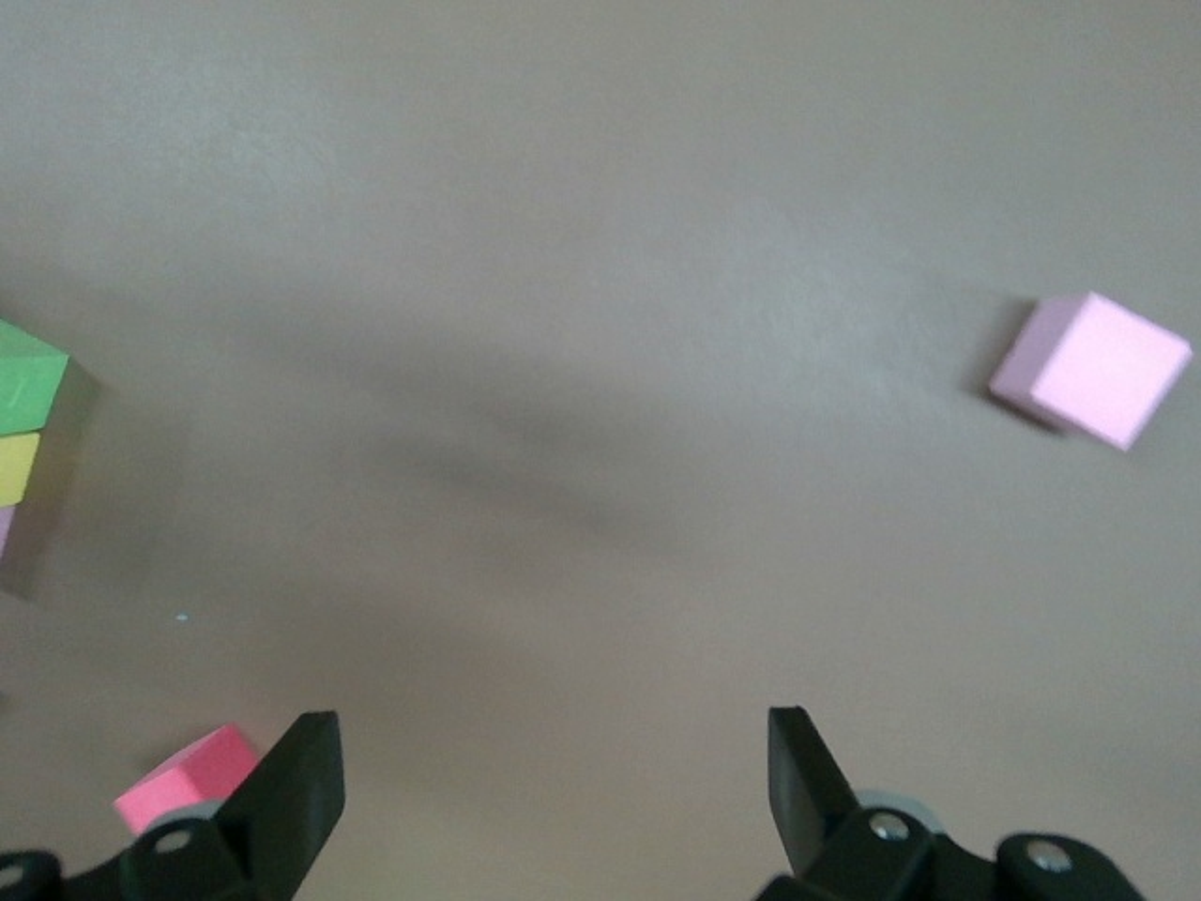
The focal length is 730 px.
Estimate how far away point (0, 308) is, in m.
0.524
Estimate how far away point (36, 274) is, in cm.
51.7
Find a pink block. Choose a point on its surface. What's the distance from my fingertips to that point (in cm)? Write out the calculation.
Where the fingertips would meet: pixel (557, 718), depth ≈ 16.4 cm
Pink block: pixel (1091, 366), depth ≈ 38.7 cm
Forward = object depth − fingertip depth = 38.7 − 16.4 = 22.3 cm
Right of the fingertips ≈ 27.3 cm
Down from the fingertips ≈ -10.6 cm
Total distance = √(forward² + right² + down²) = √(22.3² + 27.3² + (-10.6)²) = 36.8 cm
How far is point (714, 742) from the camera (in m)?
0.503
